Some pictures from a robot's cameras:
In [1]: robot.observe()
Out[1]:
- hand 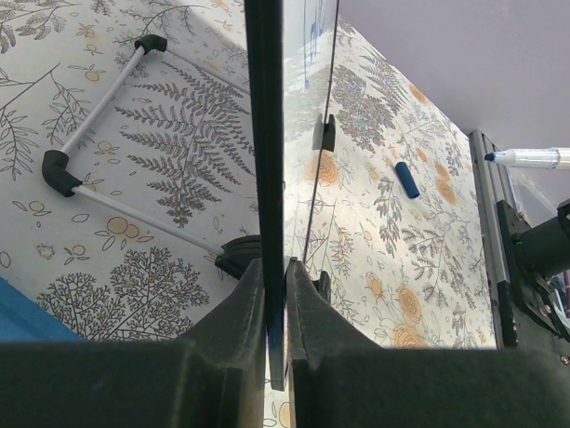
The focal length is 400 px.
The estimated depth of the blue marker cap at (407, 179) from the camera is 43.5 centimetres.
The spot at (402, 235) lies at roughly 37.4 centimetres from the camera.
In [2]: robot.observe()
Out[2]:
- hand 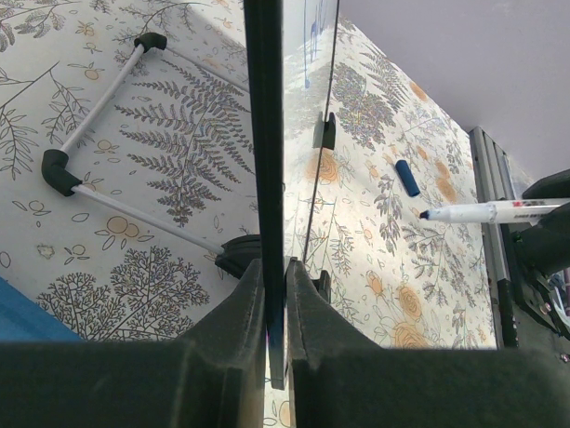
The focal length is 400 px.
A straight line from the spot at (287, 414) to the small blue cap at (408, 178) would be 30.0 centimetres long.
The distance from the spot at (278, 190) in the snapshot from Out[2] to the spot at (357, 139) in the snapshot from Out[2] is 35.1 centimetres.
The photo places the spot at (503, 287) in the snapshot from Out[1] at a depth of 43.2 centimetres.
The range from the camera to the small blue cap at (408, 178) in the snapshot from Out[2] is 43.4 centimetres.
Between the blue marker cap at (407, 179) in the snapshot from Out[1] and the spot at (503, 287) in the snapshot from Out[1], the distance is 15.7 centimetres.
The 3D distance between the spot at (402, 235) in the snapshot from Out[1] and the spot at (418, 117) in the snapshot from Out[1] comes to 28.1 centimetres.
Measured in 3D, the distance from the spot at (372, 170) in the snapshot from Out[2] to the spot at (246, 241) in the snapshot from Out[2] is 22.0 centimetres.
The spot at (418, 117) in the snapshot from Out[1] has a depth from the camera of 58.7 centimetres.
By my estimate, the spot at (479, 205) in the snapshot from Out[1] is 54.8 centimetres from the camera.
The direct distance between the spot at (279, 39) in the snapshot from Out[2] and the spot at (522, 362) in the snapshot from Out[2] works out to 5.8 centimetres.
